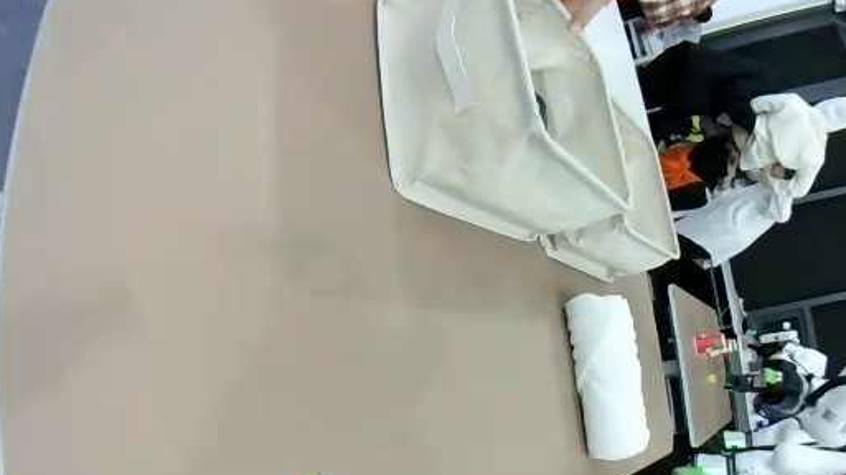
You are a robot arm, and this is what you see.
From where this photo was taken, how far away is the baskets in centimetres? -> About 45.3 centimeters
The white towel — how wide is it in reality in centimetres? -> About 8.7 centimeters
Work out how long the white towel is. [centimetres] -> About 20.9 centimeters
